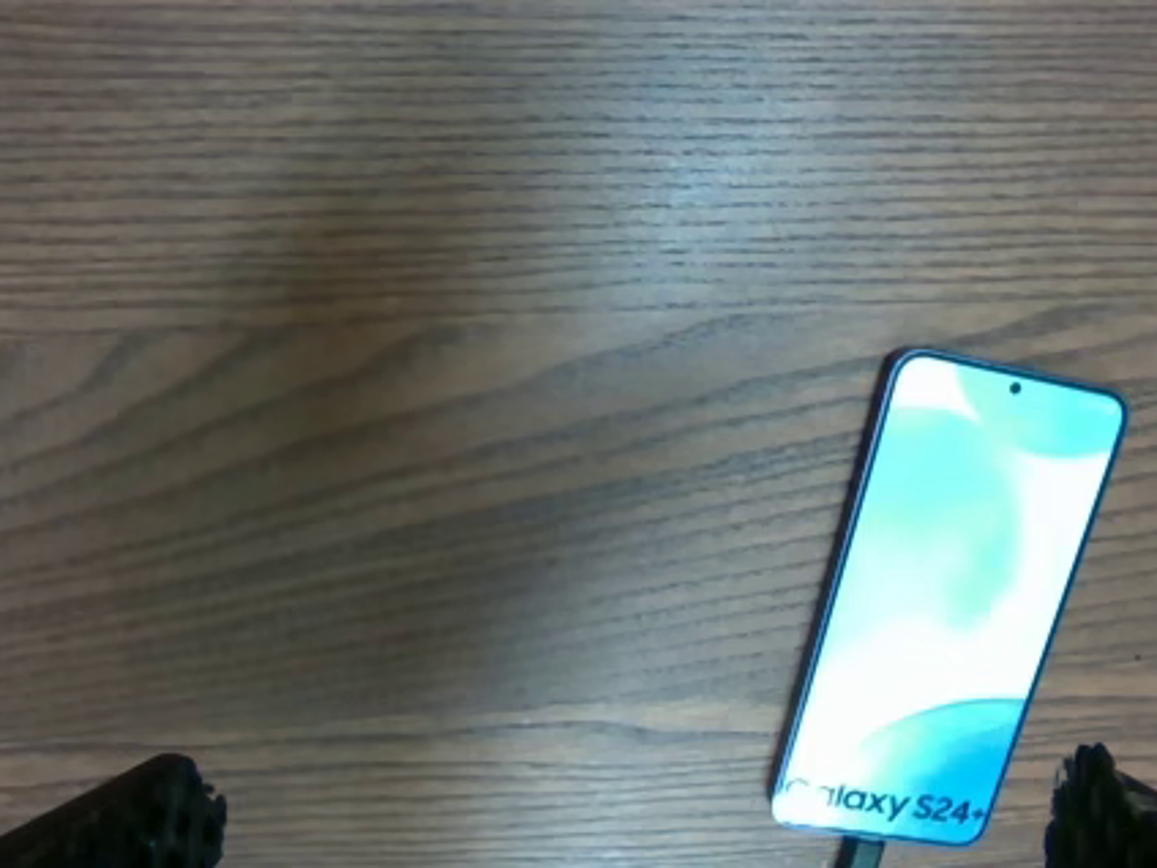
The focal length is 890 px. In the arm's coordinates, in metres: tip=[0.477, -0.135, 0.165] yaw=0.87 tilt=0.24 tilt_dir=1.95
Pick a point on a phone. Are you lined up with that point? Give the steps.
Phone: pixel (989, 435)
Going straight down, the gripper lands at: (572, 468)
Gap right in the picture ≈ 0.122 m
Gap up in the picture ≈ 0.011 m
Picture right, in the arm's axes = (cos(yaw), sin(yaw)) = (cos(0.87), sin(0.87)) = (0.645, 0.764)
Picture up, in the arm's axes = (-sin(yaw), cos(yaw)) = (-0.764, 0.645)
Move = gap right × picture right + gap up × picture up = 0.122 × (0.645, 0.764) + 0.011 × (-0.764, 0.645) = (0.070, 0.100) m
Target = tip + move = (0.477, -0.135) + (0.070, 0.100) = (0.547, -0.035) m
Length of the move = √(0.070² + 0.100²) = 0.122 m
Lined up (within 0.02 m)? 0.122 ≥ 0.02, so no
